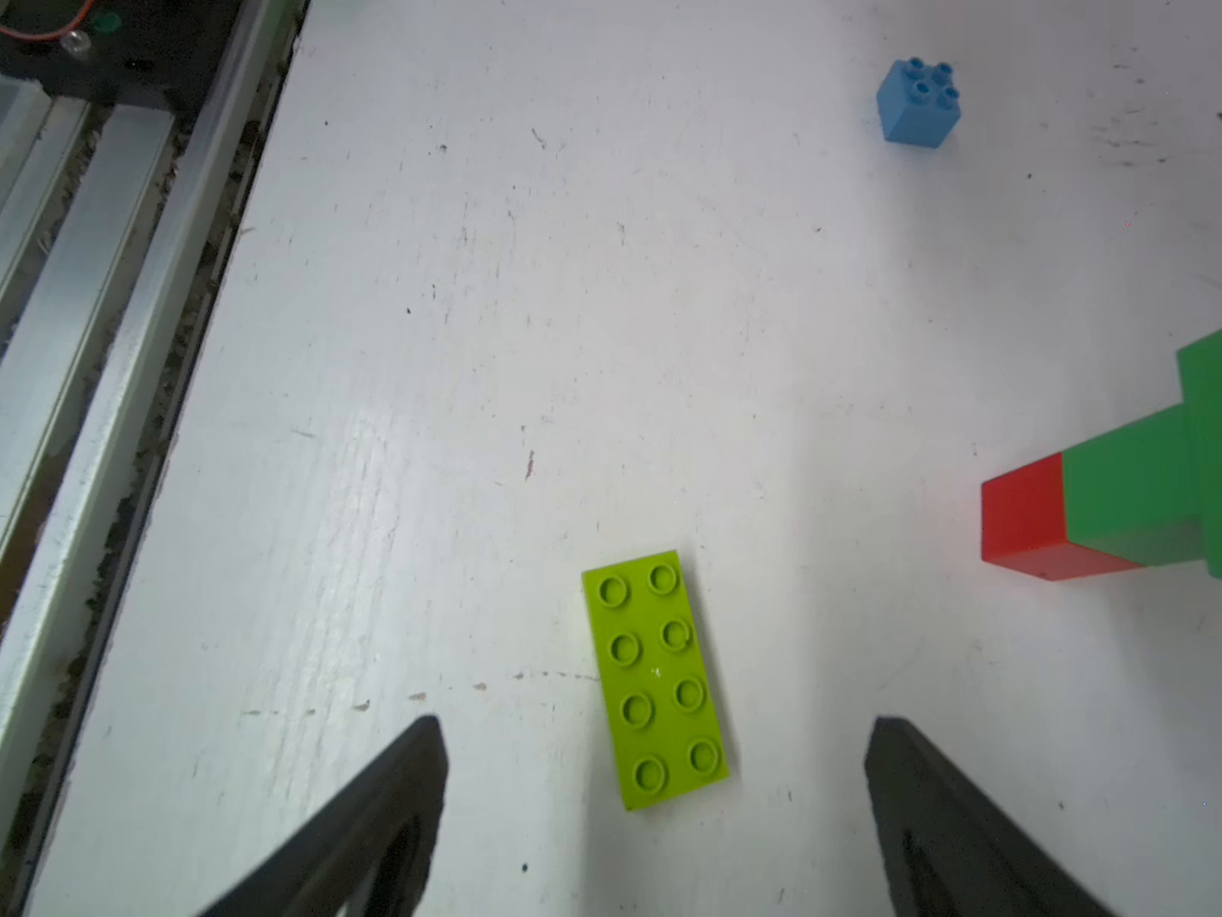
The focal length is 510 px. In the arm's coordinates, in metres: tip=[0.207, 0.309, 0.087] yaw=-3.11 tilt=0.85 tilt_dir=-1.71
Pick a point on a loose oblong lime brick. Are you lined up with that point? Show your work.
Loose oblong lime brick: pixel (654, 674)
Spot straight below the gripper: (616, 719)
Error right in the image ≈ 0.011 m
Error up in the image ≈ 0.012 m
Image right, in the arm's axes = (cos(yaw), sin(yaw)) = (cos(-3.11), sin(-3.11)) = (-1.000, -0.032)
Image up, in the arm's axes = (-sin(yaw), cos(yaw)) = (0.032, -1.000)
Move = error right * image right + error up * image up = 0.011 * (-1.000, -0.032) + 0.012 * (0.032, -1.000) = (-0.011, -0.012) m
Target = tip + move = (0.207, 0.309) + (-0.011, -0.012) = (0.196, 0.297) m
Length of the move = sqrt((-0.011)^2 + (-0.012)^2) = 0.016 m
Lined up (within 0.02 m)? 0.016 < 0.02, so yes
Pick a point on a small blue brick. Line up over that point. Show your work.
Small blue brick: pixel (918, 105)
Spot straight below the gripper: (616, 719)
Error right in the image ≈ 0.144 m
Error up in the image ≈ 0.263 m
Image right, in the arm's axes = (cos(yaw), sin(yaw)) = (cos(-3.11), sin(-3.11)) = (-1.000, -0.032)
Image up, in the arm's axes = (-sin(yaw), cos(yaw)) = (0.032, -1.000)
Move = error right * image right + error up * image up = 0.144 * (-1.000, -0.032) + 0.263 * (0.032, -1.000) = (-0.136, -0.268) m
Target = tip + move = (0.207, 0.309) + (-0.136, -0.268) = (0.071, 0.041) m
Length of the move = sqrt((-0.136)^2 + (-0.268)^2) = 0.301 m
Lined up before the move (within 0.02 m)? 0.301 >= 0.02, so no
